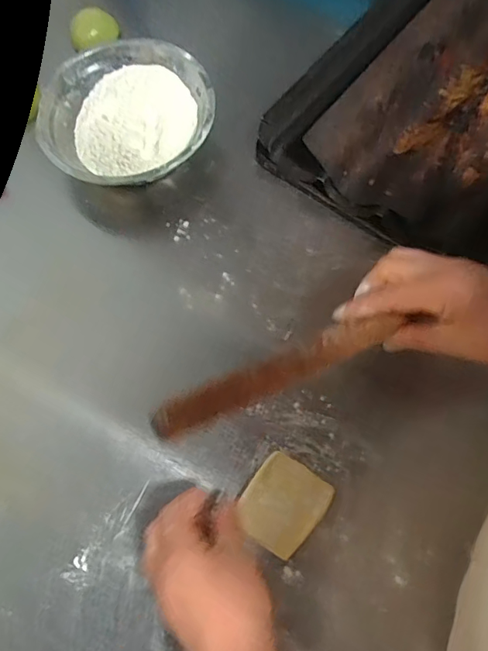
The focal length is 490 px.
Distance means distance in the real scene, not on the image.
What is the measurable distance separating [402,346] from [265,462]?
0.506ft

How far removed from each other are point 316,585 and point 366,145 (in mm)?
431

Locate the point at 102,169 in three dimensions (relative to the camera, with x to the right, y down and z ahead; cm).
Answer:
(-15.7, -17.3, 54.5)

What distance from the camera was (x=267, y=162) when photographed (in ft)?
1.769

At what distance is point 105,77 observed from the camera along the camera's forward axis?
0.563 meters

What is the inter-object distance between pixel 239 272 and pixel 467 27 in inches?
16.41

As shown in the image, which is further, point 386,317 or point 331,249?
point 331,249

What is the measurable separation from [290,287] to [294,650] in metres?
0.315

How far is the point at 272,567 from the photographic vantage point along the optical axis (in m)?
0.403

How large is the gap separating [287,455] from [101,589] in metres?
0.190

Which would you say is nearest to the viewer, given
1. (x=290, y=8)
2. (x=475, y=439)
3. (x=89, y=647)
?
(x=89, y=647)

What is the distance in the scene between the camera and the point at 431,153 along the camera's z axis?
1.644 feet

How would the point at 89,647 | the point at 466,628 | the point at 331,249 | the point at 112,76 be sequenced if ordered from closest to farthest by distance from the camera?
the point at 466,628 < the point at 89,647 < the point at 331,249 < the point at 112,76

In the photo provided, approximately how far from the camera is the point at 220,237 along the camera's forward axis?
1.707ft

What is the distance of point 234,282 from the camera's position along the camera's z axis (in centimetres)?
50.1

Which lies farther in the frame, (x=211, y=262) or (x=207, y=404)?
(x=211, y=262)

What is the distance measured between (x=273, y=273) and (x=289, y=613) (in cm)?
30.6

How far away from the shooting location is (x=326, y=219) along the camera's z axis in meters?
0.518

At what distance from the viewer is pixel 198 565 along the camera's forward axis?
0.329 meters

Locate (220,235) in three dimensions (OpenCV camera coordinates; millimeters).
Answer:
(-25, -95, 521)

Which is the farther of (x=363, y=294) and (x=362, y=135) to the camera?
(x=362, y=135)

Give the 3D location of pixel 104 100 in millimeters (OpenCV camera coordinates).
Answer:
(-156, -252, 550)

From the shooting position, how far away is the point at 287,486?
42.0cm
